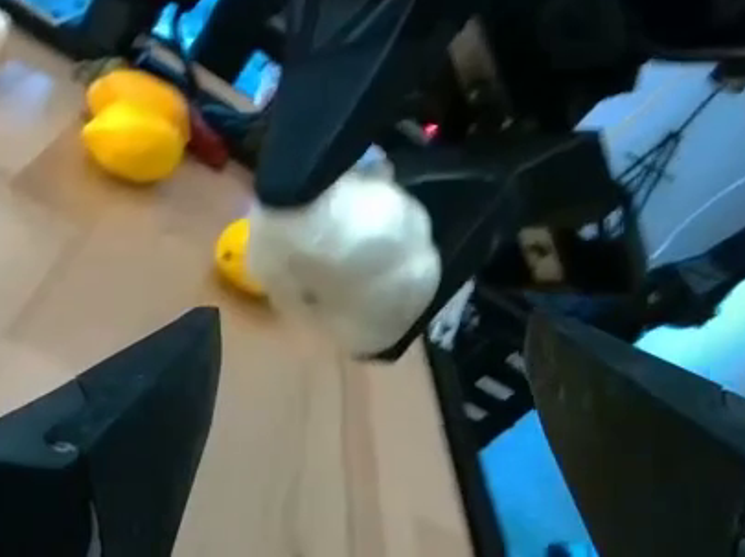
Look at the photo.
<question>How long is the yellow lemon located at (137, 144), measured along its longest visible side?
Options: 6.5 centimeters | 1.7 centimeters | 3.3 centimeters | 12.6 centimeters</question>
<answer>6.5 centimeters</answer>
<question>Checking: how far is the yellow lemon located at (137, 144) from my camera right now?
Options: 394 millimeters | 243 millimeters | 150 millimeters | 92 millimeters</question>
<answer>394 millimeters</answer>
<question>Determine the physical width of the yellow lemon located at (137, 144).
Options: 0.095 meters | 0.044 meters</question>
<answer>0.044 meters</answer>
